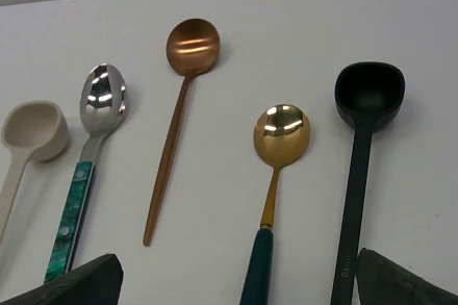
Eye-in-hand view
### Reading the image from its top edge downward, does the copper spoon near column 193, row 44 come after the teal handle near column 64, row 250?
no

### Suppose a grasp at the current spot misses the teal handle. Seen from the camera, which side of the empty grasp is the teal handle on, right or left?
left

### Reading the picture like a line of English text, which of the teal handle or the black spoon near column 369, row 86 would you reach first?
the teal handle

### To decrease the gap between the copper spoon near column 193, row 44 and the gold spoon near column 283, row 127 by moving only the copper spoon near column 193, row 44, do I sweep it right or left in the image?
right

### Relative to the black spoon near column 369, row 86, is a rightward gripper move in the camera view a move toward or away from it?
toward

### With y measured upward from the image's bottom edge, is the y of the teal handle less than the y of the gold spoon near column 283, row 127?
yes

